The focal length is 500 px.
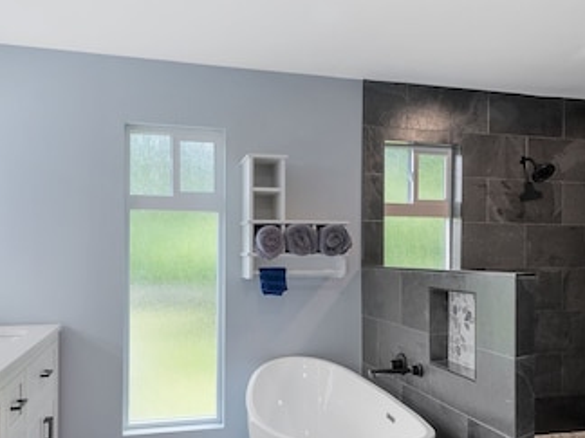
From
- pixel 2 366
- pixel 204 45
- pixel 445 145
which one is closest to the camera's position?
pixel 2 366

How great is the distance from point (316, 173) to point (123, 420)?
193 centimetres

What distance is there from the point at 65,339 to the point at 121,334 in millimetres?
307

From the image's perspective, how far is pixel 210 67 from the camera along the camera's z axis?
3.14m

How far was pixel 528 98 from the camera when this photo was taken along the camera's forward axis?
12.1 ft

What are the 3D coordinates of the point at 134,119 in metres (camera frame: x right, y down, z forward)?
(-0.93, -0.57, 3.01)

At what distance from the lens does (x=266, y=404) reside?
8.89ft

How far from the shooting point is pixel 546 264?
11.9ft

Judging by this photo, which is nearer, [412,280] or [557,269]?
[412,280]

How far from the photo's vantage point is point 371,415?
256 centimetres

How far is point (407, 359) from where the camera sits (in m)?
2.69

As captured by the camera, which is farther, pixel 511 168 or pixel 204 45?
pixel 511 168

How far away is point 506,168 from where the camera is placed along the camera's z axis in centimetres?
362

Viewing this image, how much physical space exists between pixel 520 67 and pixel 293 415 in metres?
2.54

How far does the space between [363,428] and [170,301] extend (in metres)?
1.38

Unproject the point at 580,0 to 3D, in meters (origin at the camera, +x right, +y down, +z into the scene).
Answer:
(1.31, -0.98, 2.39)

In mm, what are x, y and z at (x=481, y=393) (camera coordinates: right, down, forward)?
(812, 758, 2091)

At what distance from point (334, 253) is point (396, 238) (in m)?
0.68

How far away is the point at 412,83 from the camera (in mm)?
3465

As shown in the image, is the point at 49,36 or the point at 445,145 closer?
the point at 49,36

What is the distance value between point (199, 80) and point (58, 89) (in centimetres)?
80

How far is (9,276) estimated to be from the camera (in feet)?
9.04

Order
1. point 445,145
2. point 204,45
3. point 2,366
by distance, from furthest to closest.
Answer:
point 445,145, point 204,45, point 2,366
